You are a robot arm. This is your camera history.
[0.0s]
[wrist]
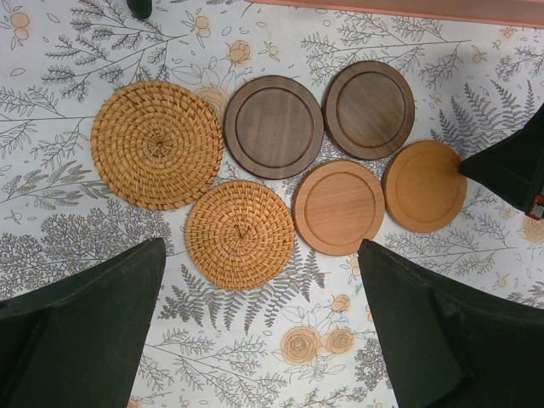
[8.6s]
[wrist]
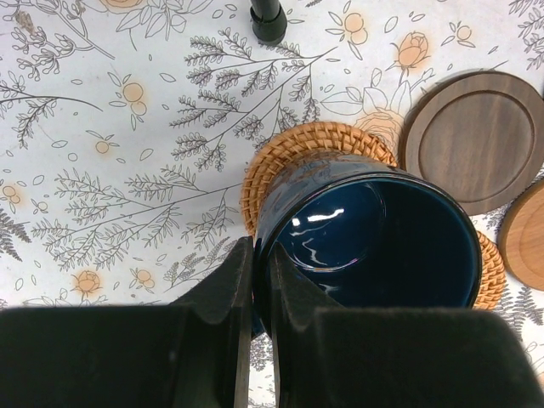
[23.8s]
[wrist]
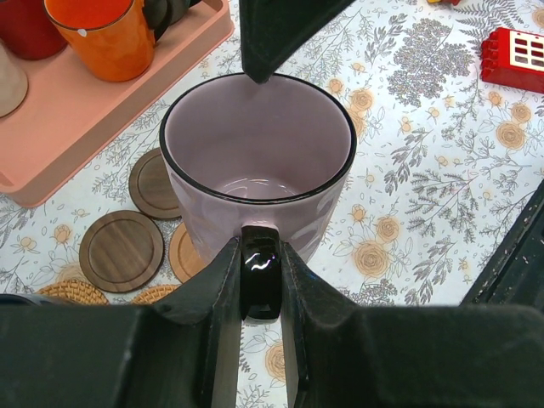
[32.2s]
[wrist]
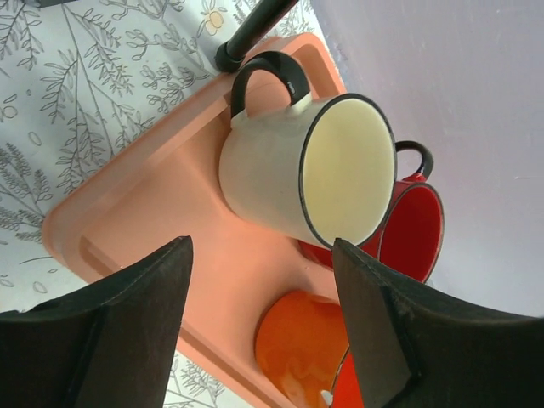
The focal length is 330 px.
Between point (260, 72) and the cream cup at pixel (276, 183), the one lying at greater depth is point (260, 72).
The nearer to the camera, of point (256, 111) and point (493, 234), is point (256, 111).
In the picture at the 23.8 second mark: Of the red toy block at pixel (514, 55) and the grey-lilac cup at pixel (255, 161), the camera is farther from the red toy block.
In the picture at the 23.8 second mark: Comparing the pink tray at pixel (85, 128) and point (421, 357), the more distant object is the pink tray at pixel (85, 128).
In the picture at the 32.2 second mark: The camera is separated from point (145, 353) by 3.7 inches.
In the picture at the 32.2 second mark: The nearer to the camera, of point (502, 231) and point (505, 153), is point (505, 153).
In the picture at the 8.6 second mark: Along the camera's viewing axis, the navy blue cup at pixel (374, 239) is 7.9 inches out.
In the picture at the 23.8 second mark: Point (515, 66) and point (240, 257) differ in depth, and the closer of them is point (240, 257).
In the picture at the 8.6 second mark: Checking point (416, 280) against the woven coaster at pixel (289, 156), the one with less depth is point (416, 280).
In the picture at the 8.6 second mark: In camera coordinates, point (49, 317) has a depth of 1.3 inches.
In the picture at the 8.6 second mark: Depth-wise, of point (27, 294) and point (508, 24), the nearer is point (508, 24).
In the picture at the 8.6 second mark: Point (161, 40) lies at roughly 7.7 inches from the camera.
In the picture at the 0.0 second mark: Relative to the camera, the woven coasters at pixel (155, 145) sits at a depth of 10.9 inches.
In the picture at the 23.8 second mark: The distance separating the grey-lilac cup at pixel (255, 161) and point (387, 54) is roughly 13.9 inches.
